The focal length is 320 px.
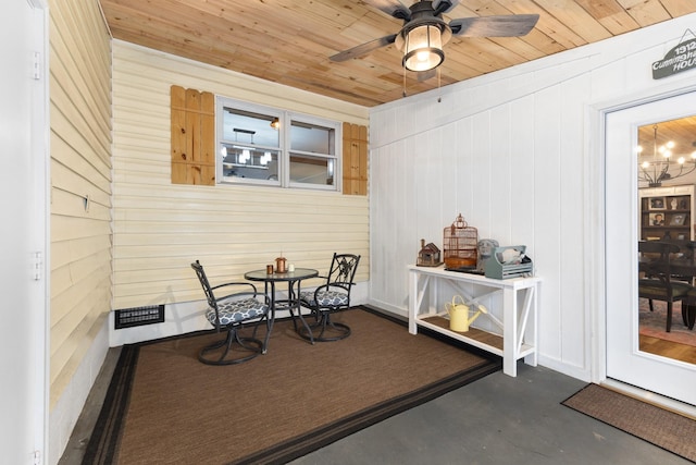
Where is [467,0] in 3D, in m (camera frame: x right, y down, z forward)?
(0.83, -1.61, 2.25)

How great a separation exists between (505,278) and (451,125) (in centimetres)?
190

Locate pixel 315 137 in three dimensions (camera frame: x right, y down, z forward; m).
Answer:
(-0.47, -1.40, 4.80)

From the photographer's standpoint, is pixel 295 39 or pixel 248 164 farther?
pixel 248 164

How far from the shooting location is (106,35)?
9.75 feet

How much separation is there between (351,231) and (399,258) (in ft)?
2.79

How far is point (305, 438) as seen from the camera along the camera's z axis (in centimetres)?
195

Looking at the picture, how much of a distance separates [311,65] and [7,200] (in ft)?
10.0

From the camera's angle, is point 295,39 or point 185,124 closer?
point 295,39

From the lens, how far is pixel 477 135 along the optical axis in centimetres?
349

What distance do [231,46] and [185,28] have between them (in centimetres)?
42

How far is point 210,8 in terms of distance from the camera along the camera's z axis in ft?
8.39

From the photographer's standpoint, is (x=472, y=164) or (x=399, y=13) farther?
(x=472, y=164)

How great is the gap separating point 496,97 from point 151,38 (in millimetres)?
3468

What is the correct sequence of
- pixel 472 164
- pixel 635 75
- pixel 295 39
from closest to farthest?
pixel 635 75 → pixel 295 39 → pixel 472 164

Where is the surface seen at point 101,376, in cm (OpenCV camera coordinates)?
(-204, 119, 269)

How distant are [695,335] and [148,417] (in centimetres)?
378

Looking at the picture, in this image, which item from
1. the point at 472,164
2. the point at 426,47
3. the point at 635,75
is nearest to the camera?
the point at 426,47

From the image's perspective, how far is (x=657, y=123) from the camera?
93.6 inches

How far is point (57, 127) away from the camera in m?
1.65

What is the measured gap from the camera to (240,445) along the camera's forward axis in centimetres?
189

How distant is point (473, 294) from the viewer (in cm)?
356

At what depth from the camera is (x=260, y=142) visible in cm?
420
